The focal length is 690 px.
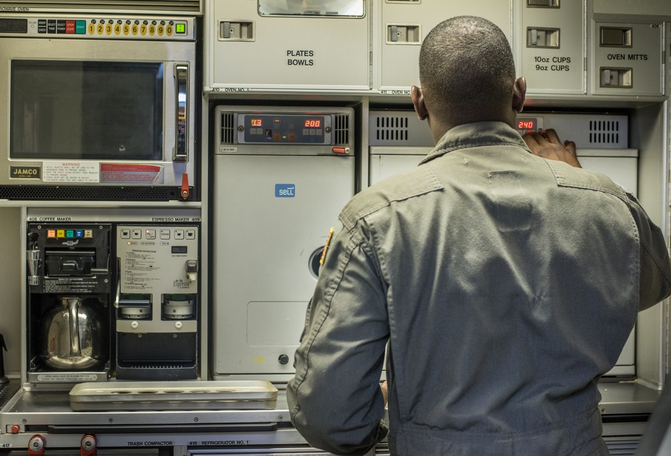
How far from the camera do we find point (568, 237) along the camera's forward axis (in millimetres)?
1263

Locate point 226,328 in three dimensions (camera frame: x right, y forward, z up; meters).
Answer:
(-0.42, 2.65, -0.38)

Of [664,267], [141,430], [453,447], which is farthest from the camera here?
[141,430]

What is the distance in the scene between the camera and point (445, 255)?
4.00 ft

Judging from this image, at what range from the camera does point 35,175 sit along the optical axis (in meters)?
2.57

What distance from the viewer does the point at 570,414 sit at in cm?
128

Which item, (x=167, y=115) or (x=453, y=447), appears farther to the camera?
(x=167, y=115)

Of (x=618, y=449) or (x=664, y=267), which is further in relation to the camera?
(x=618, y=449)

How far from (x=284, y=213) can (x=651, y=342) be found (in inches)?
61.1

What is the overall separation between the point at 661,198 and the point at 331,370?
2.01m

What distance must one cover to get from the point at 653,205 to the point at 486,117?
174cm

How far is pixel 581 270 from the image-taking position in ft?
4.16

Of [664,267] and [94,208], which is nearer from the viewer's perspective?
[664,267]

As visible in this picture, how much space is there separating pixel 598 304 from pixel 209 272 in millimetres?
1725

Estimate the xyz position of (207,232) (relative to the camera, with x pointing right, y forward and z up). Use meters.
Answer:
(-0.49, 2.66, -0.02)

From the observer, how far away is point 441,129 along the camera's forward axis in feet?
4.55

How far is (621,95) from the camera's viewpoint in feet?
8.75

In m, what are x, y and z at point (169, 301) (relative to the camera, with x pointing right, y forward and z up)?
(-0.63, 2.62, -0.28)

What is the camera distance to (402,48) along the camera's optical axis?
2582 mm

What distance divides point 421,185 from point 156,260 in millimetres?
1595

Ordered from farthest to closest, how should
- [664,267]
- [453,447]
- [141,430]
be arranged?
[141,430], [664,267], [453,447]

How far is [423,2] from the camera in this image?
258cm

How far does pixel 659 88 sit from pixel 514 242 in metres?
1.82
